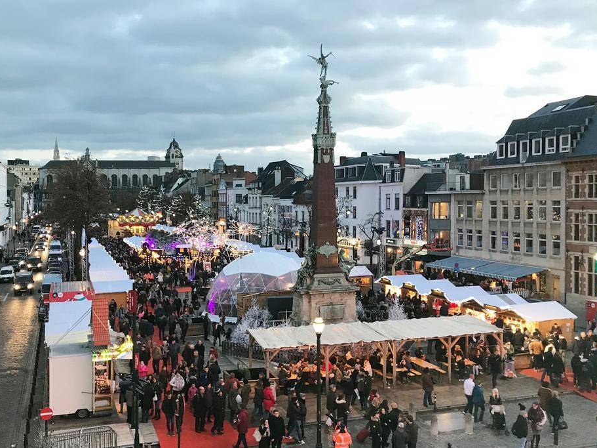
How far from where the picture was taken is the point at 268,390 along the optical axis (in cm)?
1655

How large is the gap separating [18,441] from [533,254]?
3386 centimetres

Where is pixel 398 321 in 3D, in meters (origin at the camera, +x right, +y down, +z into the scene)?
(3.65, 3.56, 22.24)

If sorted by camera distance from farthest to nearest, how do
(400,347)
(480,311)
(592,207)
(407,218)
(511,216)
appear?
(407,218)
(511,216)
(592,207)
(480,311)
(400,347)

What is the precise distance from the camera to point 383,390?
20.1 metres

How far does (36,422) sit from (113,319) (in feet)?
36.4

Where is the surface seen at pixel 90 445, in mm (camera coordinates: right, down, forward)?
(-4906, 5200, 14169)

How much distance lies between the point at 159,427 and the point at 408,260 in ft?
129

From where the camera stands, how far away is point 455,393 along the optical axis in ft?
65.0

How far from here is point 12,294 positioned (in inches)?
1721

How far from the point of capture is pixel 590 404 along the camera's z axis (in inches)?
734

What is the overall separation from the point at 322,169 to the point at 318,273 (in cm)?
455

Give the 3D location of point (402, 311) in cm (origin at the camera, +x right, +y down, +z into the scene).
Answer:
(499, 417, 2902)

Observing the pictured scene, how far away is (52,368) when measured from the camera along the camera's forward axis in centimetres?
1728

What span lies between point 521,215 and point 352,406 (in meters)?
27.7

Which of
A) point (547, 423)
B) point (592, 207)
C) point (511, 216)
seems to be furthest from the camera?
point (511, 216)

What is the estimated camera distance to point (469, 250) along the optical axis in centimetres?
4744

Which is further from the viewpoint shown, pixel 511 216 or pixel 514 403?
pixel 511 216

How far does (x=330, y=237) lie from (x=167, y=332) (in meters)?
9.17

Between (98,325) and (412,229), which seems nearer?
(98,325)

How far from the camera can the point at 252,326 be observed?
25.5 metres

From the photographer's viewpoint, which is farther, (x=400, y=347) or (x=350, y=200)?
(x=350, y=200)

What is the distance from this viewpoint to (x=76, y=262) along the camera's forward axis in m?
50.0
